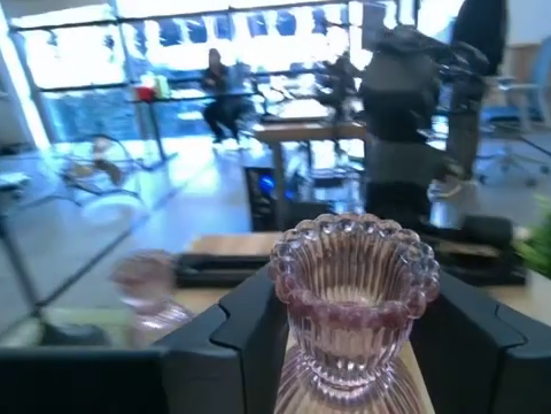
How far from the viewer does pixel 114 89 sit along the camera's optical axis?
4.47 meters

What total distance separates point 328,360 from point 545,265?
45.7 centimetres

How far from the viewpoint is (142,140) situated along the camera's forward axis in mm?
4674

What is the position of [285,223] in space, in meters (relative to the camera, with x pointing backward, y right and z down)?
(-1.990, 0.057, 0.089)

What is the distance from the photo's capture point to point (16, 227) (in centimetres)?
319.1

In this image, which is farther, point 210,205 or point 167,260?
point 210,205

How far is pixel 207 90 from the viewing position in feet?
14.10

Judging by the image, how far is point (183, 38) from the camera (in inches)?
162.77

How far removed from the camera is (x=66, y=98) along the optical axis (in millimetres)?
4560

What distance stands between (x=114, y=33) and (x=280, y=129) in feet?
11.12

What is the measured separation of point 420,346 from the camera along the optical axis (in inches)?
3.40

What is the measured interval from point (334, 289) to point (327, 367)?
0.075ft

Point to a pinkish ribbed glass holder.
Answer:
[351, 289]

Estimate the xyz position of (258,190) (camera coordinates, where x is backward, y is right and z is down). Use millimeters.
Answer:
(-2518, -104, -110)

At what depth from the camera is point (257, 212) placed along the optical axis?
2569 mm

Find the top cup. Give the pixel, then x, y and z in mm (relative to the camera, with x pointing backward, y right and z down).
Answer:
(348,337), at (-82, 16, 29)

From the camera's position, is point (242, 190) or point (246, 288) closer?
point (246, 288)

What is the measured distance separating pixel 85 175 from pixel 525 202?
384.7 centimetres

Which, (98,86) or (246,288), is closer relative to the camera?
(246,288)
